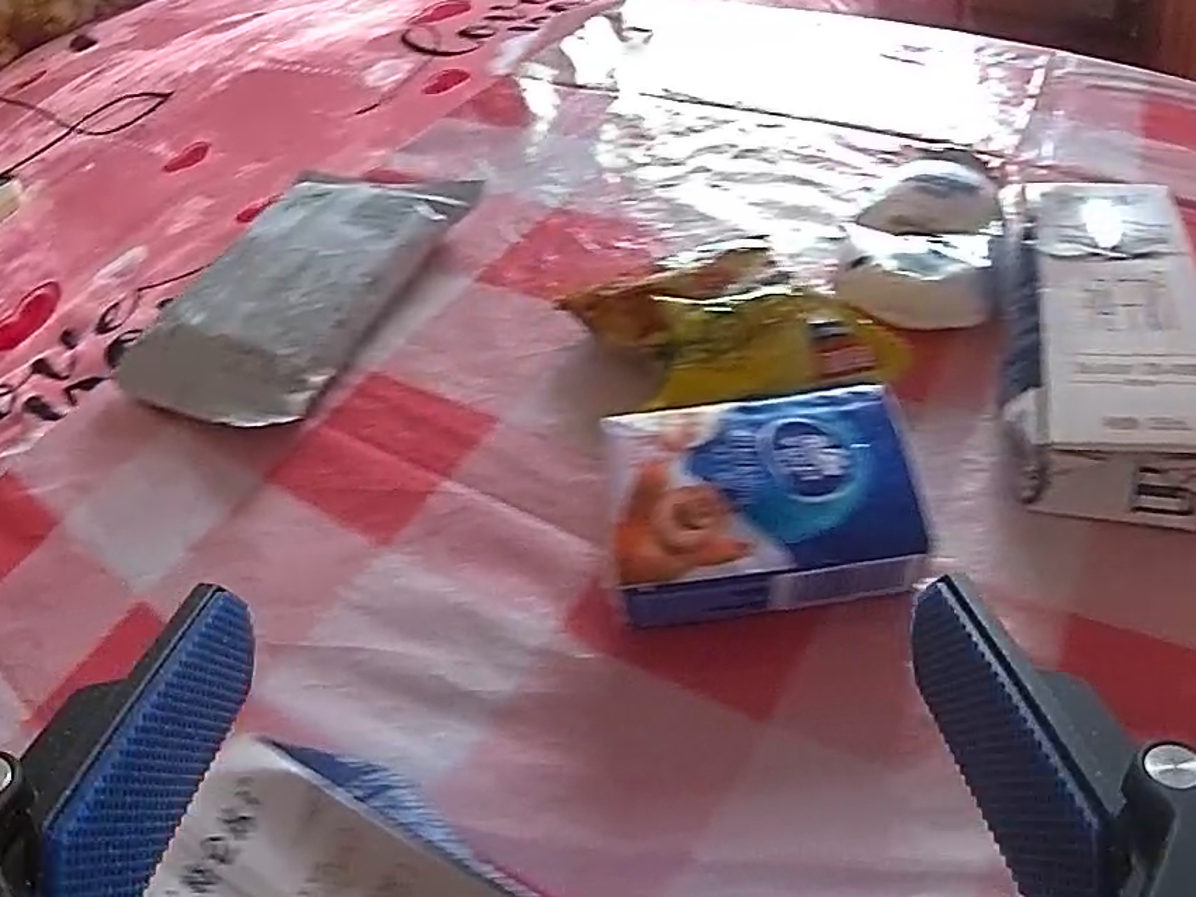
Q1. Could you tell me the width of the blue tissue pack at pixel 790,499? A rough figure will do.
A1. 7 cm, roughly.

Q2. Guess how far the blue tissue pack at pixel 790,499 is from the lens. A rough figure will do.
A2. 19 cm or so.

